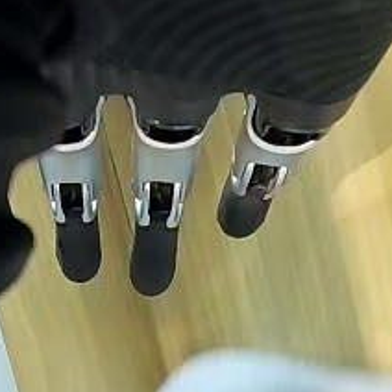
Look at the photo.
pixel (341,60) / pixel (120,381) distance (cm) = 20.5
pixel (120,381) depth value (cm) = 25.3
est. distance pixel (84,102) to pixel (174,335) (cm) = 18.1
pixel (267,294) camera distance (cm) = 18.4
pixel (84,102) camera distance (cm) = 7.2
